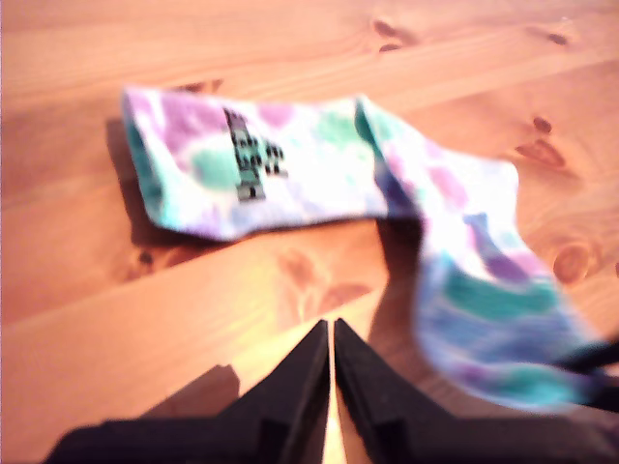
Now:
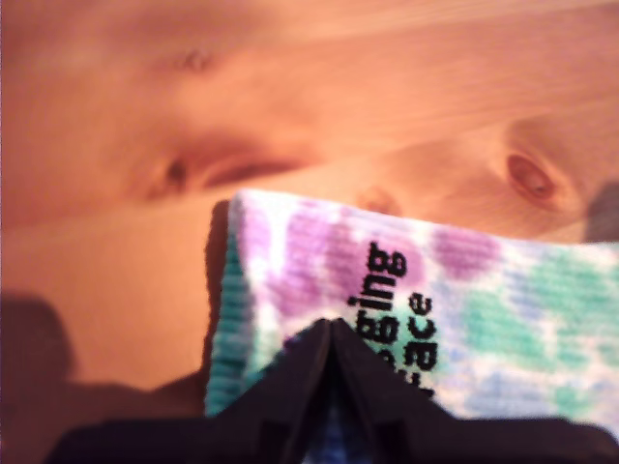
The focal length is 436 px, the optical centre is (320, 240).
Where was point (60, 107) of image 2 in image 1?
[45, 235]
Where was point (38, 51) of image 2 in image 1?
[27, 199]
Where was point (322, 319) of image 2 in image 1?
moved
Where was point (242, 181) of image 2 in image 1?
[177, 268]
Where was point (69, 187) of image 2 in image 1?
[53, 288]
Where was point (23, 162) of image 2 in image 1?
[21, 275]
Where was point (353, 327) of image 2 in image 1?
moved
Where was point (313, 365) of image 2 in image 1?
on the gripper
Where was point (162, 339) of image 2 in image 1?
[125, 386]
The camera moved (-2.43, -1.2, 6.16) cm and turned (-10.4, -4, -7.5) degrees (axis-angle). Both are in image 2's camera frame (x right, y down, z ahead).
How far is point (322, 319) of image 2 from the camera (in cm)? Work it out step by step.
In image 1: it moved, so can't triangulate
Depth ≈ 12.8 cm
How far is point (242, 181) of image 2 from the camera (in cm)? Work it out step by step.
In image 1: (177, 268)
Lens distortion: small
With the camera's turn undone = (177, 268) rotated by (10.4, 4, 7.5) degrees = (212, 172)
Shift in x = 212 - 242 = -30 px
Pixels from centre = 212 - 320 = -108 px
Depth = (focal length · move right - pixels from centre · move ahead) / shift = (436 · (-2.43) - (-108) · 6.16) / (-30) = (-1059.48 - (-665.28)) / (-30) = -394.2 / (-30) = 13.1 cm
